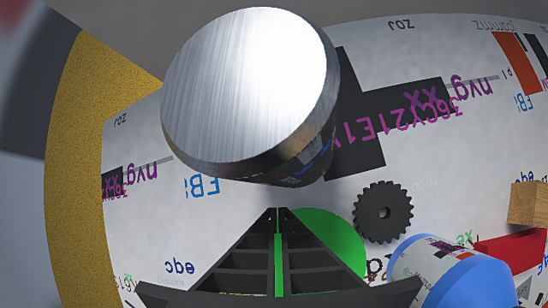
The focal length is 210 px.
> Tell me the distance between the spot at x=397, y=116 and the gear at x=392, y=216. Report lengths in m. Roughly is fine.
0.08 m
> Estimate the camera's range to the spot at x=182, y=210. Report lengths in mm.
195 mm
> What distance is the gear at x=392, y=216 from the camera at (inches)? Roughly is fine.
5 in
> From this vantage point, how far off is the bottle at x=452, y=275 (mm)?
62 mm
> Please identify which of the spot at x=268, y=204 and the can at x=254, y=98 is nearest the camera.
the can at x=254, y=98
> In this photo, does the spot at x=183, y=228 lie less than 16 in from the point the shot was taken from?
yep
